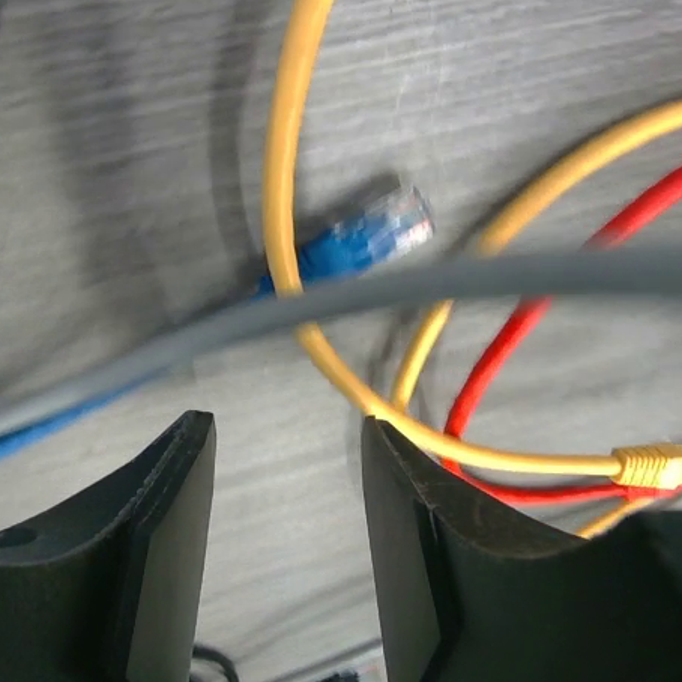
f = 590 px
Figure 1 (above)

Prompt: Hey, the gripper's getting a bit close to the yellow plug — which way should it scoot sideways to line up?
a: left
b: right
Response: b

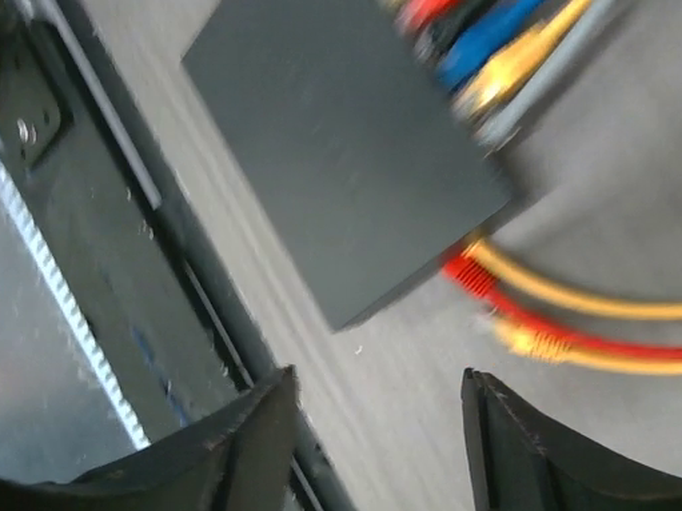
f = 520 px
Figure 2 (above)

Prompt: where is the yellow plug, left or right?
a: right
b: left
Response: a

